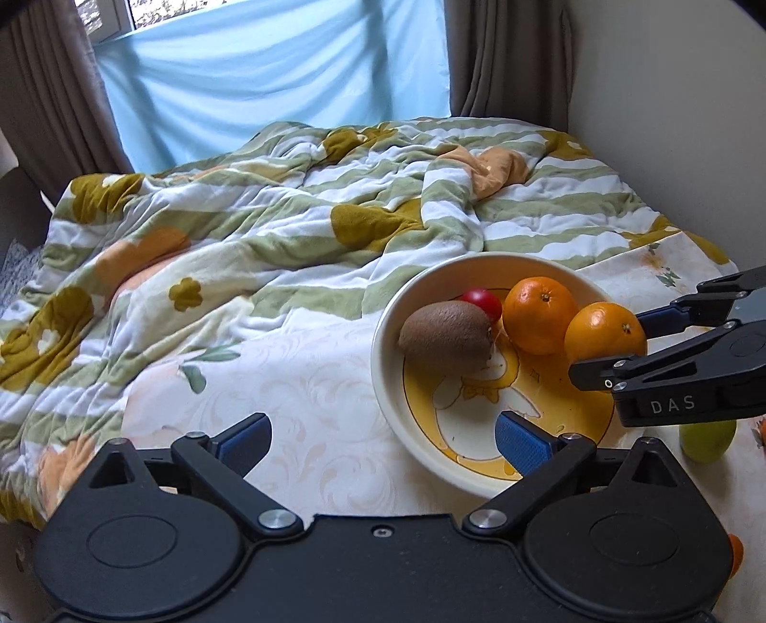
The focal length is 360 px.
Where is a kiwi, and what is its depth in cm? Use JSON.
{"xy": [445, 338], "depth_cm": 22.6}
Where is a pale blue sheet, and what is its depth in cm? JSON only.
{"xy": [195, 83], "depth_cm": 94.1}
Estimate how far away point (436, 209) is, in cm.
59.8
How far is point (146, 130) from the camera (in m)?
1.008
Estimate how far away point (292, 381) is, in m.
0.264
